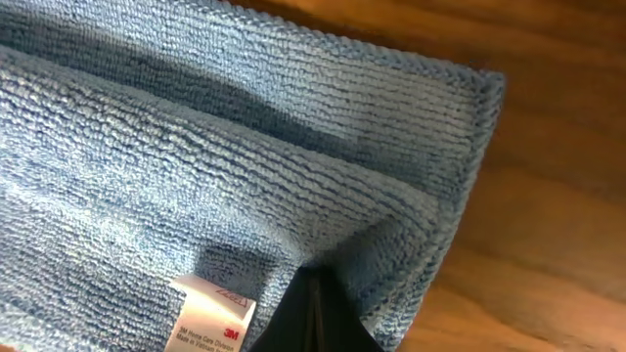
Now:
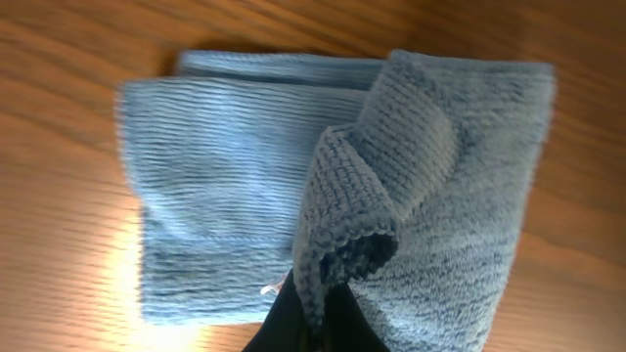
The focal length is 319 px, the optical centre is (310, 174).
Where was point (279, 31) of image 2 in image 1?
out of view
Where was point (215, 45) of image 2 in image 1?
out of view
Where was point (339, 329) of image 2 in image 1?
on the gripper
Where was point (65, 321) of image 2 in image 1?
out of view
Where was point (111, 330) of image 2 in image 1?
out of view
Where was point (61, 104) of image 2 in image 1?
out of view
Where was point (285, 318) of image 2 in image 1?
on the gripper
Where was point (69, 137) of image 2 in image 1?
out of view
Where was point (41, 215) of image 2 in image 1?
out of view
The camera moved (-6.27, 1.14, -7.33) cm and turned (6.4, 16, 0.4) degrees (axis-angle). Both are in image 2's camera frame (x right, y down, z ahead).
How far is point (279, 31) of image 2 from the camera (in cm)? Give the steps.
Same point in image 1: out of view, so can't triangulate
Depth by eye ≈ 13.6 cm
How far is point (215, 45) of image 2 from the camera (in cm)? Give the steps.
Same point in image 1: out of view, so can't triangulate
Depth by eye ≈ 13.4 cm
